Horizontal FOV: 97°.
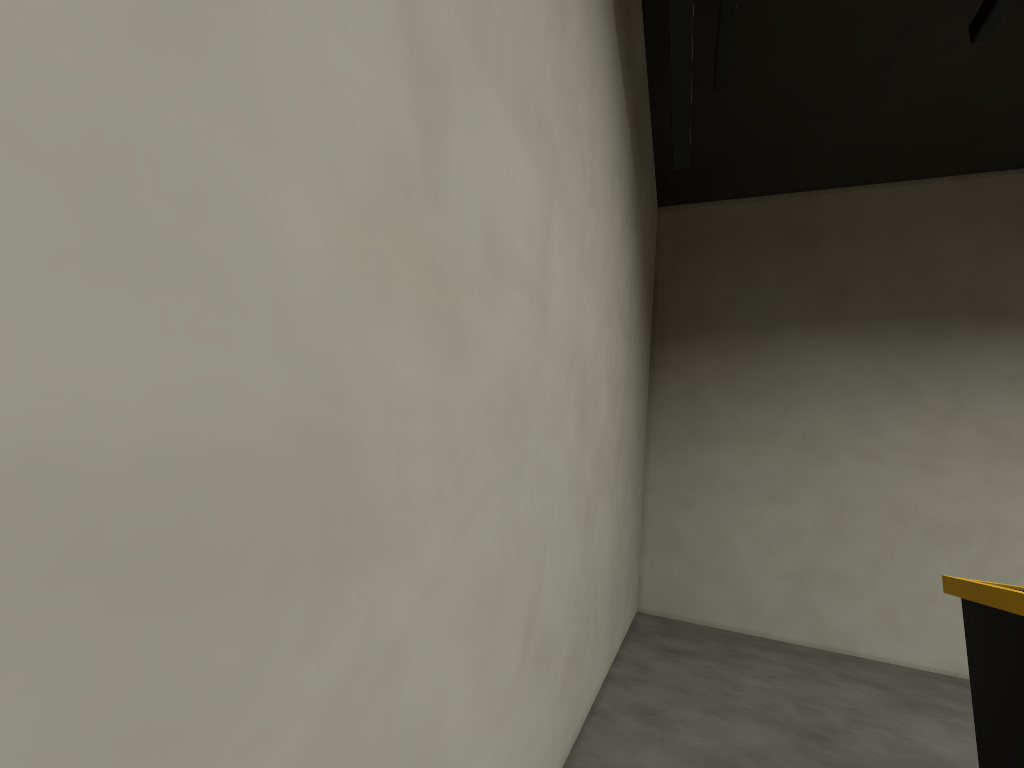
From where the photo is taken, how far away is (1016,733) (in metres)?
1.30

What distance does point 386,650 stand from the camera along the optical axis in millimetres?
633

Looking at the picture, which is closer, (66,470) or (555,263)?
(66,470)

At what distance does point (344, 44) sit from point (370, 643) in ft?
2.44

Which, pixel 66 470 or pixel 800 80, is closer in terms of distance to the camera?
pixel 66 470

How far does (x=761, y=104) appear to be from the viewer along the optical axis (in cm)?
393.0

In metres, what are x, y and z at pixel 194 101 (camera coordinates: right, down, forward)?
(-0.259, -0.230, 0.368)

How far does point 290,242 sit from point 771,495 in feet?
15.63

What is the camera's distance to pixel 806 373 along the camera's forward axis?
440.3 centimetres

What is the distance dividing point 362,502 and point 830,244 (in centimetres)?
557.3

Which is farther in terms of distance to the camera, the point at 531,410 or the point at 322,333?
the point at 531,410

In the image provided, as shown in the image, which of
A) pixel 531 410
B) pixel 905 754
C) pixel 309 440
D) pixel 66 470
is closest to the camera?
pixel 66 470

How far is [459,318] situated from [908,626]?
4847mm

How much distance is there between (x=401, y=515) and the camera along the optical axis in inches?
25.88

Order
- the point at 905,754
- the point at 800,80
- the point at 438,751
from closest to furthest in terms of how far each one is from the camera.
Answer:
the point at 438,751, the point at 905,754, the point at 800,80

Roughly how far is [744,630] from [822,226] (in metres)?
4.08

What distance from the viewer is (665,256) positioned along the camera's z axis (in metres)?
5.22

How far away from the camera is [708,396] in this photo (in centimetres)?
465.4

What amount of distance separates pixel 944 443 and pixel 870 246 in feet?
6.53

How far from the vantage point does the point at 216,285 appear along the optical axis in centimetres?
39.0

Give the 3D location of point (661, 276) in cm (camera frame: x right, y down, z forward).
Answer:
(171.2, -123.1, 517.1)

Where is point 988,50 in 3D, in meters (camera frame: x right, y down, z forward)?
(3.468, -2.427, 3.286)

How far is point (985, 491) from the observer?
372.4 cm
